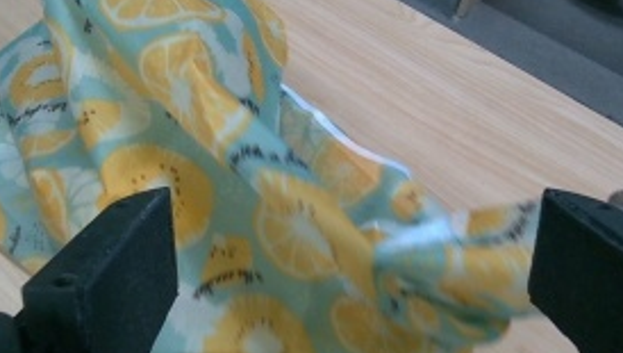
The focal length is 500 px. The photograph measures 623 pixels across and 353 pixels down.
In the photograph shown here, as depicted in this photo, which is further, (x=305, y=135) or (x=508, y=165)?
(x=508, y=165)

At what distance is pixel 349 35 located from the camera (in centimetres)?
45.0

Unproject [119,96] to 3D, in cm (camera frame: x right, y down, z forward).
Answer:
(-9.0, -3.7, 23.2)

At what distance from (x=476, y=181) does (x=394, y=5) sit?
0.696 ft

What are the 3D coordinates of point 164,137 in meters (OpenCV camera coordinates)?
(-0.067, -0.018, 0.225)

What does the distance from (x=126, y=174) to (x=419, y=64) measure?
29.2cm

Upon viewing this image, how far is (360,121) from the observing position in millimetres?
388

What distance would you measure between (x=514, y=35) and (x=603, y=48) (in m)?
0.269

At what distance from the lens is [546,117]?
1.359ft

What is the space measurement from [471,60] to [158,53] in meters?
0.317

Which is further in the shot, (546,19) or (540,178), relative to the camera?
(546,19)

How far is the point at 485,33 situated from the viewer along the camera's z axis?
1455mm

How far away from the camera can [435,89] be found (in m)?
0.419

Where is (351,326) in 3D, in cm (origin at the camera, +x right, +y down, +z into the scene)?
(1.7, 6.4, 20.8)

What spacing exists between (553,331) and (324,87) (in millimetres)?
242

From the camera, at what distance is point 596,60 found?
4.686ft

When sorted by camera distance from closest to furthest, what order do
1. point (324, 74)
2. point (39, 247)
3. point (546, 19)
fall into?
point (39, 247), point (324, 74), point (546, 19)

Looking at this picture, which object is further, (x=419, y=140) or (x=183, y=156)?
(x=419, y=140)

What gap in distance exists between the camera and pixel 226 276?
22.0cm

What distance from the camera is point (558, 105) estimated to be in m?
0.425

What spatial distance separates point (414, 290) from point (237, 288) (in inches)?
3.12

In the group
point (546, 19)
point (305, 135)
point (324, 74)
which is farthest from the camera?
point (546, 19)

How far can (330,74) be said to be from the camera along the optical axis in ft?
1.369
